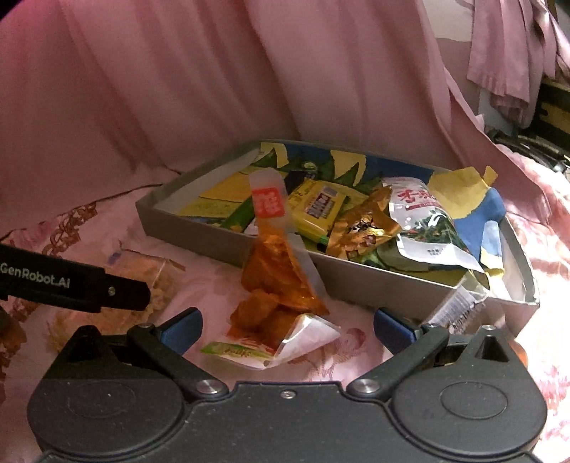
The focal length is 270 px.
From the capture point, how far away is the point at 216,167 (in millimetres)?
346

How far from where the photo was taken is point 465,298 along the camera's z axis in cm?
12.4

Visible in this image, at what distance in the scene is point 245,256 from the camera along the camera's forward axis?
0.20 meters

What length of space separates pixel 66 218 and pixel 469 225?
1.609 feet

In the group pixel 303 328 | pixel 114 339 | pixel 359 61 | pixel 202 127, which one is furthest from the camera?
pixel 202 127

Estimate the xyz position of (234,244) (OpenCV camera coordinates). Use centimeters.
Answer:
(-4.0, -0.1, 19.6)

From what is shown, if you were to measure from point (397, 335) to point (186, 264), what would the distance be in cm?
17.6

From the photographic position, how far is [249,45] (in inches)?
12.77

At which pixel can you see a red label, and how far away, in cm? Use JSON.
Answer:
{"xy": [269, 203], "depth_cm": 12.4}

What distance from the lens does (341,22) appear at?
281 millimetres

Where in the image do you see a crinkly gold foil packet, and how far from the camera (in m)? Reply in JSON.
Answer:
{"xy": [363, 228], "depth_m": 0.197}

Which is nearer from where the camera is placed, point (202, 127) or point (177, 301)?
point (177, 301)

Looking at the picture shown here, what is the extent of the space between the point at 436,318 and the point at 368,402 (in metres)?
0.10

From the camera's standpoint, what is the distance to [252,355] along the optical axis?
13.5cm

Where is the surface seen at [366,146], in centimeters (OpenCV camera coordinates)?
(12.3, -15.8, 39.0)

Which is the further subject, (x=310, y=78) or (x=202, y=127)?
(x=202, y=127)

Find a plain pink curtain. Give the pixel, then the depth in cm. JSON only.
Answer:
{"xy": [200, 78], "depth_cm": 33.7}

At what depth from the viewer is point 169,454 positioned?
34 millimetres

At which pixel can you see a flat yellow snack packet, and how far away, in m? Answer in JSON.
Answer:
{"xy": [317, 208], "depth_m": 0.251}

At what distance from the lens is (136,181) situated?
340 millimetres

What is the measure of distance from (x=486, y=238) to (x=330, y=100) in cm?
28.3
